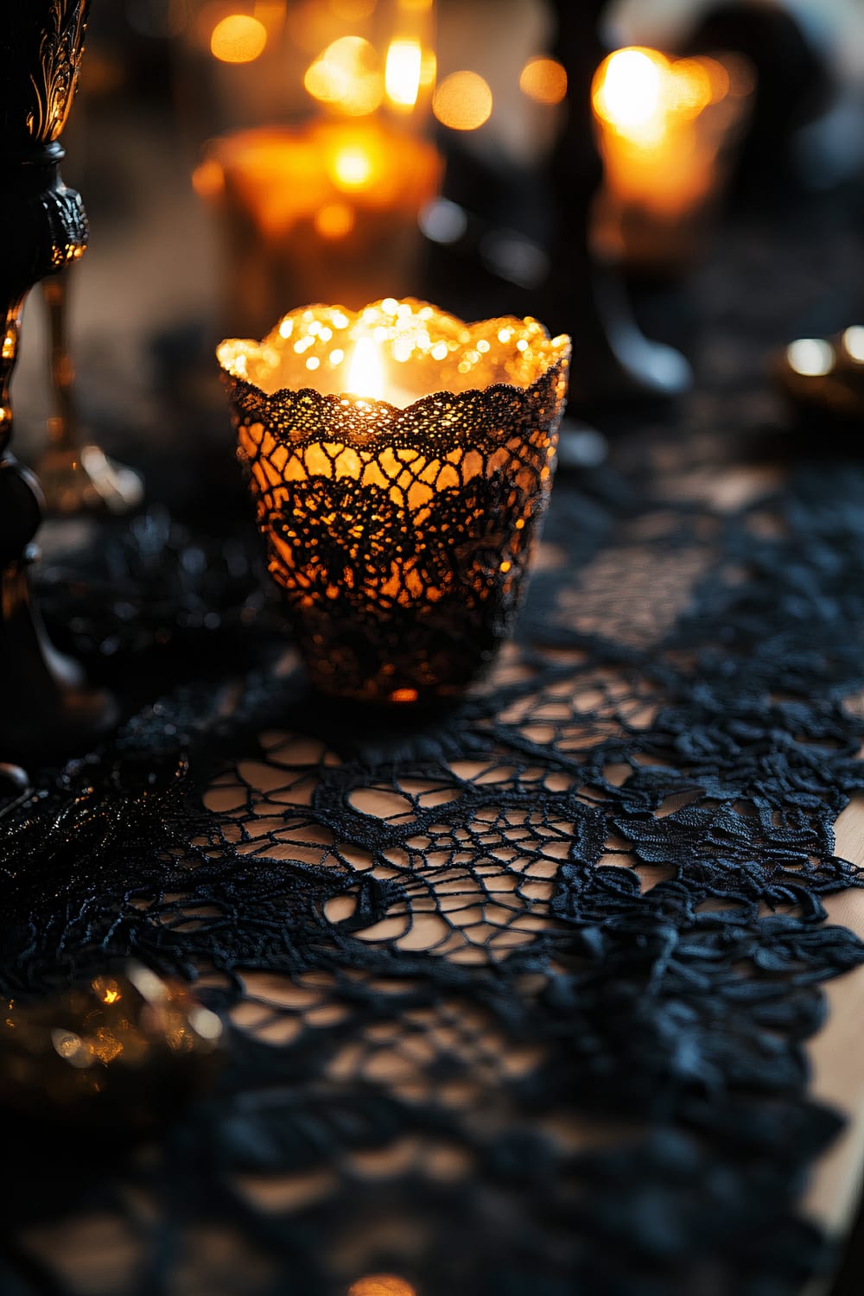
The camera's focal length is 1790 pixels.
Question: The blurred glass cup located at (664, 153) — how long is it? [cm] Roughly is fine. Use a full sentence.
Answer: Tip to tip, the blurred glass cup located at (664, 153) measures about 7cm.

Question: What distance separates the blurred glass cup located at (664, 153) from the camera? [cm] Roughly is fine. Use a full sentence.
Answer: The camera depth at the blurred glass cup located at (664, 153) is 58cm.

